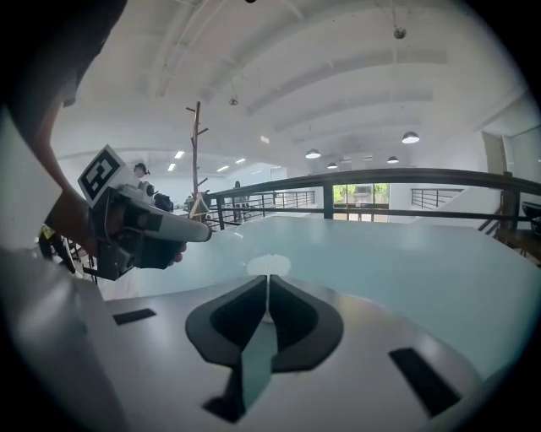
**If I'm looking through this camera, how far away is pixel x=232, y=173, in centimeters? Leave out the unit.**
513.4

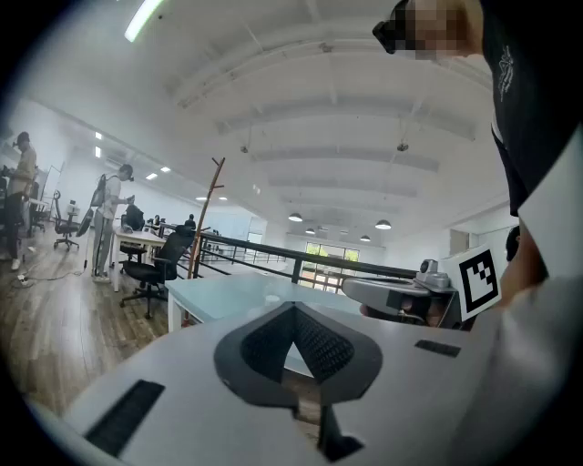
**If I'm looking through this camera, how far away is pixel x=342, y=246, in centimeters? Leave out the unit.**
653.1

